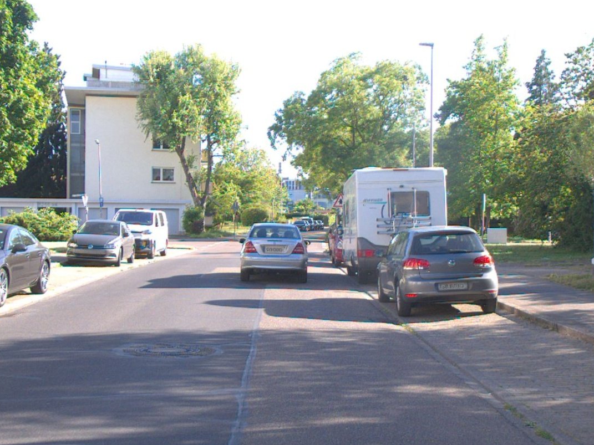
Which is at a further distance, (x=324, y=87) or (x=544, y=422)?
(x=324, y=87)

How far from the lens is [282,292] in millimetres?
19220

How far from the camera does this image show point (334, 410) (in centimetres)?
741

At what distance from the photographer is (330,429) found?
6.76 meters

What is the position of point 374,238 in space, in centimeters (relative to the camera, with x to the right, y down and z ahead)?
(187, 36, 2183)

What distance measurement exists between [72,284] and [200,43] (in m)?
56.8

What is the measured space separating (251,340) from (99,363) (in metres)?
2.55

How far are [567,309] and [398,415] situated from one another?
27.0 feet

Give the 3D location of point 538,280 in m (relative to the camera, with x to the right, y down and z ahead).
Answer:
(5.64, 1.29, 21.03)

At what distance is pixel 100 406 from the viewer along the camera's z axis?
752cm

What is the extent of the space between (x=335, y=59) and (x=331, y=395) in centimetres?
6706

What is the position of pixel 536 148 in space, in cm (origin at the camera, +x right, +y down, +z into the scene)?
(1079, -319, 4049)

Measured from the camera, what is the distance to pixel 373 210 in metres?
21.8

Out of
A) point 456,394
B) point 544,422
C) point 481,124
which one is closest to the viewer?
point 544,422

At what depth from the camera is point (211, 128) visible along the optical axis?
78.4 m

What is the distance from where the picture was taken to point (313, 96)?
2772 inches

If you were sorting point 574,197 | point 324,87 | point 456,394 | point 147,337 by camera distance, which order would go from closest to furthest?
point 456,394, point 147,337, point 574,197, point 324,87

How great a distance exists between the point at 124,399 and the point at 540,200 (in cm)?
3834

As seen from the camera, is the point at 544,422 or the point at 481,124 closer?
the point at 544,422

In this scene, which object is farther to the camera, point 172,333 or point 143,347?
point 172,333

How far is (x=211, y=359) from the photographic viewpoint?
10.1 metres

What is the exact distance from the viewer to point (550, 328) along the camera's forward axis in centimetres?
1329

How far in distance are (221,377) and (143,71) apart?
66.4 m
